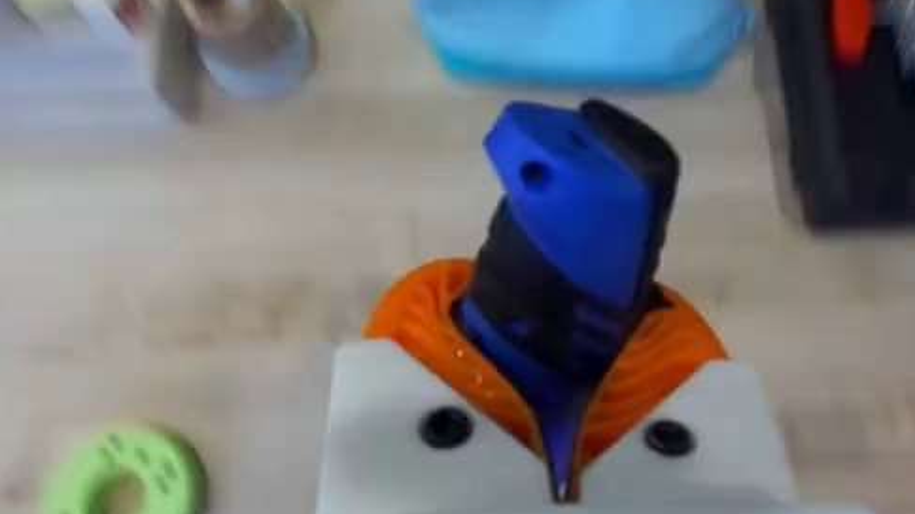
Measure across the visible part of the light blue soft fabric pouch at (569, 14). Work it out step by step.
Real span ≈ 23.9 cm
Opposite edges: (416, 7), (750, 23)
Span in the image = √((750 − 416)² + (23 − 7)²) = 334 px
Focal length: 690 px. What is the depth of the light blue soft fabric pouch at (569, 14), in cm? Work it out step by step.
Depth = focal length × real span ÷ span in the image = 690 × 23.9 ÷ 334 = 49.4 cm
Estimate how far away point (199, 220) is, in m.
0.504
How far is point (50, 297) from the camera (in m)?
0.483
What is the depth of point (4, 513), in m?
0.438
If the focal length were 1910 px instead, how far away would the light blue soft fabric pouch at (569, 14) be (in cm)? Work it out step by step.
Depth = focal length × real span ÷ span in the image = 1910 × 23.9 ÷ 334 = 136.7 cm
